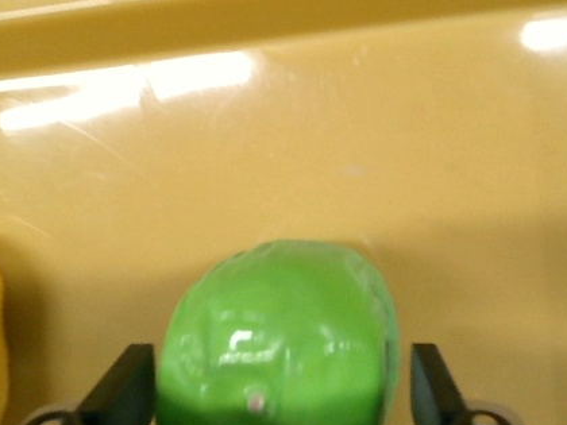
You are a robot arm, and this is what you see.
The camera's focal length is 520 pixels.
Report the depth value at the apple located at (274,379). (Unit: mm) Answer: ~126 millimetres
Report the depth value at the surface at (488,157). (Unit: mm) Answer: ~178 millimetres
Report the depth value at the surface at (458,216). (Unit: mm) Answer: ~181 millimetres
Report the depth value at the surface at (473,343). (Unit: mm) Answer: ~185 millimetres
Report the depth value at the tray located at (411,131). (Unit: mm) Answer: ~180 millimetres
Report the depth value at the surface at (335,82). (Unit: mm) Answer: ~182 millimetres
Which one is deeper in the image, the surface at (320,350) or the surface at (88,232)? Answer: the surface at (88,232)
Estimate, in the real 3D scene, the distance from the surface at (335,82) to the surface at (320,350). (Unit: mm) Answer: ~97 millimetres
